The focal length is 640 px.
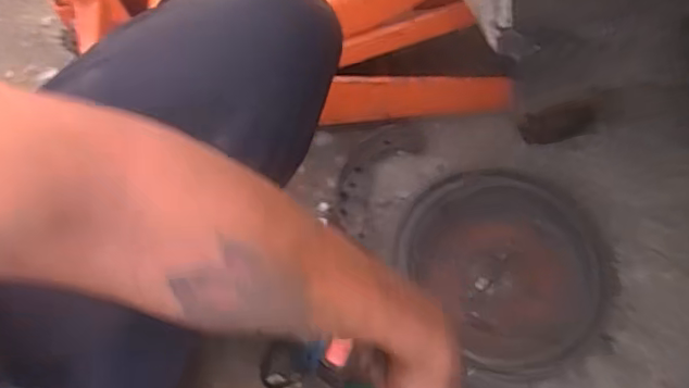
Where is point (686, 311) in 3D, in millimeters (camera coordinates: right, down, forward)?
(384, 132, 753)

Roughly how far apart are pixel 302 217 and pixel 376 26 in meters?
0.409

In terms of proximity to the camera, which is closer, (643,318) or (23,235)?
(23,235)

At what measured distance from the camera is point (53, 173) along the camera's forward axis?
0.234 m

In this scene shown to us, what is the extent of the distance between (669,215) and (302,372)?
0.473m

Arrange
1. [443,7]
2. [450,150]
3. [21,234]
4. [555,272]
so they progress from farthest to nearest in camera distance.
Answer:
[450,150], [555,272], [443,7], [21,234]

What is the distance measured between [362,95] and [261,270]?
47.6 centimetres

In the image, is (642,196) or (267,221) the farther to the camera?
(642,196)

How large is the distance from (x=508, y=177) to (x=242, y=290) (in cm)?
51.0

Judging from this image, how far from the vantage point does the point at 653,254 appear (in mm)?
778

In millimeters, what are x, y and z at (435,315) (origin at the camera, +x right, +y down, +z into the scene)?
(55, 74, 396)

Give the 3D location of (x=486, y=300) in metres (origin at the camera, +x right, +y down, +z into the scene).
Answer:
(0.159, 0.120, 0.742)

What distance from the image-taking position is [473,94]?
76.2 centimetres

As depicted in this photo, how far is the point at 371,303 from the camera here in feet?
1.164

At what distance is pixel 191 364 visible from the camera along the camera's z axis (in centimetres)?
69.9

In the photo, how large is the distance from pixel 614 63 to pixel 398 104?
286 mm

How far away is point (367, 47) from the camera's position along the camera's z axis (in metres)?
0.705

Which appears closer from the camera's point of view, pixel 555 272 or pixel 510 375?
pixel 510 375

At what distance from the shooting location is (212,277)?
0.293m

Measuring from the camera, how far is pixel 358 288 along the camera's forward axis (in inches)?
13.64

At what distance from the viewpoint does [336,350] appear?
64.2 centimetres

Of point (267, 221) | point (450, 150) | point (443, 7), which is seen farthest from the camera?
point (450, 150)

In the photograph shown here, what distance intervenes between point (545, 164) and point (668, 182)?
0.145 m
